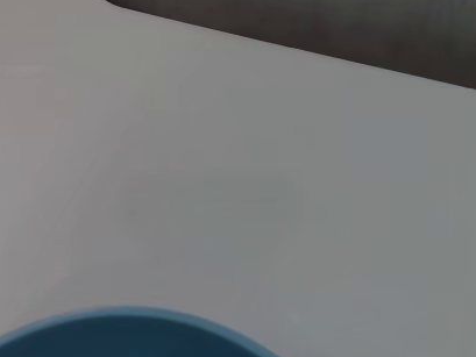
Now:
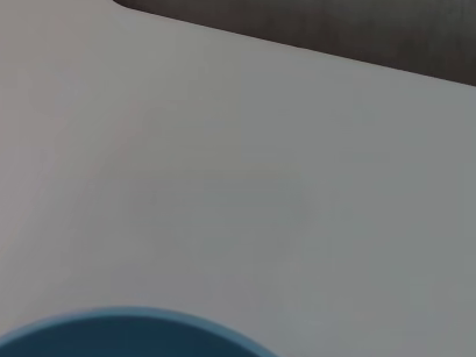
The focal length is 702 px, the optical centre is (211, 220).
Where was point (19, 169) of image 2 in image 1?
[10, 167]
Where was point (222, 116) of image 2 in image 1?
[214, 116]
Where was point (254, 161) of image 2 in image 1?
[245, 160]
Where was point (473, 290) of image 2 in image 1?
[461, 289]
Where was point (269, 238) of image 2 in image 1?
[260, 238]
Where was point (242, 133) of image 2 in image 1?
[233, 132]
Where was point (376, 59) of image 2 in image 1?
[367, 60]
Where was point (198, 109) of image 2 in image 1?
[189, 109]
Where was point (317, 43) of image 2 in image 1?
[308, 43]
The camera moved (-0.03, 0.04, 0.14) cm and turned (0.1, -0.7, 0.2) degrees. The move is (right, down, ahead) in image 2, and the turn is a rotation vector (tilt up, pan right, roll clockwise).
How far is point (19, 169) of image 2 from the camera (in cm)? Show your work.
Match in image 1: (10, 167)
Lens distortion: small
With the camera's turn undone = (10, 167) rotated by (-0.1, 0.7, -0.2) degrees = (19, 169)
Disparity in x = 19 − 19 = 0 px, too small to triangulate
Estimated depth ≈ 40.9 cm
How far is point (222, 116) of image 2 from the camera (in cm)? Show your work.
Match in image 1: (214, 116)
Lens distortion: small
With the camera's turn undone = (214, 116) rotated by (-0.1, 0.7, -0.2) degrees = (222, 117)
Disparity in y = 117 − 116 = 1 px, too small to triangulate
Estimated depth ≈ 42.4 cm
